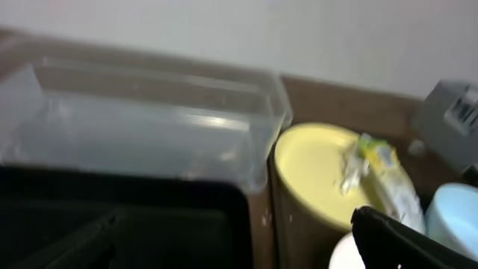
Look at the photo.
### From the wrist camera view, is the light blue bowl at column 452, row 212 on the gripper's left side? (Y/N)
N

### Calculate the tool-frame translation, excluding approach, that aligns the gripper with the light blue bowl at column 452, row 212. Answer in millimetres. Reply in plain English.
The in-plane displacement from the gripper axis to the light blue bowl at column 452, row 212 amounts to 262 mm right and 145 mm down.

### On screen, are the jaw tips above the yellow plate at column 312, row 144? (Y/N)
N.

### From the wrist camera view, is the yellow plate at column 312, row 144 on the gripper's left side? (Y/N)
N

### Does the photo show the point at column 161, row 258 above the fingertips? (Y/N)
N.

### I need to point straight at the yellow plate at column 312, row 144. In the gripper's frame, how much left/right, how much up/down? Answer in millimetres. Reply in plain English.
In the gripper's frame, pointing the fingers straight at the yellow plate at column 312, row 144 calls for a shift of 110 mm right and 105 mm down.

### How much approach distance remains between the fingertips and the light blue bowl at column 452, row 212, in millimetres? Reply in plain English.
Projected onto the approach axis, the distance from the fingertips to the light blue bowl at column 452, row 212 comes to 155 mm.

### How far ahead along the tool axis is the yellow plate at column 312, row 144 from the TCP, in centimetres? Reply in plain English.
Counting only the direction the gripper points, the yellow plate at column 312, row 144 is ahead of the jaw tips by 26 cm.

